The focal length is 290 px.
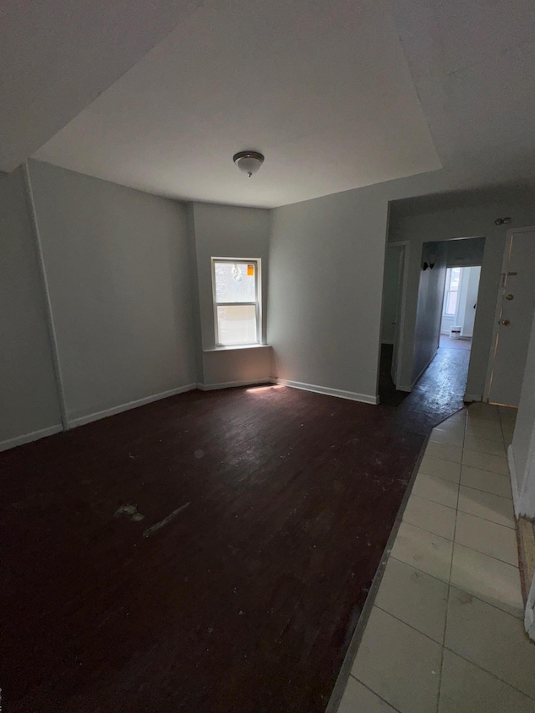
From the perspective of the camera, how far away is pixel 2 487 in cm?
220

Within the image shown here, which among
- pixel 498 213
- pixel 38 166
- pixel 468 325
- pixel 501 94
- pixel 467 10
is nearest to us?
pixel 467 10

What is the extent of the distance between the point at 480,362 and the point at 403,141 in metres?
2.88

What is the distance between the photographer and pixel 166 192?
3.54 metres

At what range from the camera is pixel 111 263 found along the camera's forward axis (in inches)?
131

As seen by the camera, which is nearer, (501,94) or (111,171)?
(501,94)

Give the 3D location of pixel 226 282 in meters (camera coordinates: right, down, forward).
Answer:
(-0.63, -1.11, 4.35)

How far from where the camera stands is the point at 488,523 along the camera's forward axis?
1782 millimetres

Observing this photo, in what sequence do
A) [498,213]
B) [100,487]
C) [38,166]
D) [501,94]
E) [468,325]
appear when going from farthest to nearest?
1. [468,325]
2. [498,213]
3. [38,166]
4. [100,487]
5. [501,94]

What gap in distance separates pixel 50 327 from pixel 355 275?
11.5ft

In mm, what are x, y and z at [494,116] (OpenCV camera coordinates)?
(1356, -1439, 1738)

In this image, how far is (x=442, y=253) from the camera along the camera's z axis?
5619mm

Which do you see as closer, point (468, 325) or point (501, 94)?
point (501, 94)

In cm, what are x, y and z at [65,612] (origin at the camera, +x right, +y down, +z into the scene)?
(-94, 119, 132)

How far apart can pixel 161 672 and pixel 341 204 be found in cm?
428

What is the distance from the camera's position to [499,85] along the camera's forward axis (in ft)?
4.86

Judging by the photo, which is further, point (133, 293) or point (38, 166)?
point (133, 293)

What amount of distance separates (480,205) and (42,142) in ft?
14.7

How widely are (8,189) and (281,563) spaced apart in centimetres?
365

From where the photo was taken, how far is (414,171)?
2999 millimetres

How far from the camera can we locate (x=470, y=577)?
144 cm

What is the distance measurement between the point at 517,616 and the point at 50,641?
6.63 ft

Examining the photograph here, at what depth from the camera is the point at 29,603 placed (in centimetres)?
136
